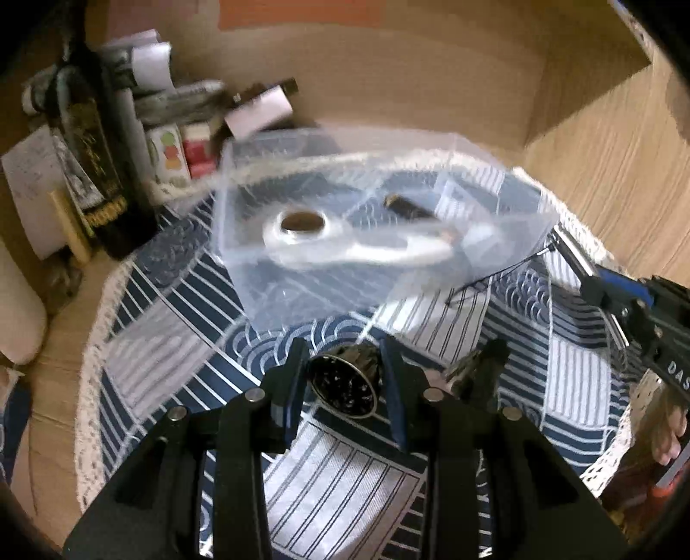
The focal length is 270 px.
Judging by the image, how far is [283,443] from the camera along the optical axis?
64mm

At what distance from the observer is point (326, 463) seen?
0.367ft

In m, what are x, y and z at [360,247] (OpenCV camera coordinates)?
(0.008, -0.015, 0.128)

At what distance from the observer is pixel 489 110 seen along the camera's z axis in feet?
1.084

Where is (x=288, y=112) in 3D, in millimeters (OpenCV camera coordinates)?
(-61, -181, 245)

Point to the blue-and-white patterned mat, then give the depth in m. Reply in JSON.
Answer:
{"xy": [173, 344], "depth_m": 0.144}

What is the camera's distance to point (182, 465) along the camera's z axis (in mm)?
46

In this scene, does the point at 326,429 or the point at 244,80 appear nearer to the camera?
the point at 326,429

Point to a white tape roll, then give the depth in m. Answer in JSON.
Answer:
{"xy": [302, 228], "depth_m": 0.178}

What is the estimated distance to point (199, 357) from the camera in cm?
14.2

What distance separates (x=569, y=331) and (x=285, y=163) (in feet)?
1.085

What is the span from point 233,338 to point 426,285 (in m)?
0.135

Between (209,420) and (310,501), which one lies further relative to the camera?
(310,501)

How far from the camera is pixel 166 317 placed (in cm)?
15.7

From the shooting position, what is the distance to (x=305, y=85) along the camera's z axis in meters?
0.279

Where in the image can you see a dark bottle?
[99,163]

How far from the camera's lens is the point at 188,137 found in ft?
0.676

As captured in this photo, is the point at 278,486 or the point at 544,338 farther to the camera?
the point at 544,338

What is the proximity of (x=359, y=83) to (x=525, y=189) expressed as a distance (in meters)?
0.253

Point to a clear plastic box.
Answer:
[354, 206]

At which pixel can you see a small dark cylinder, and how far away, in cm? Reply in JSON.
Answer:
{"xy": [410, 206], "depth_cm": 25.1}

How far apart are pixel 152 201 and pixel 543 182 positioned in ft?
1.935
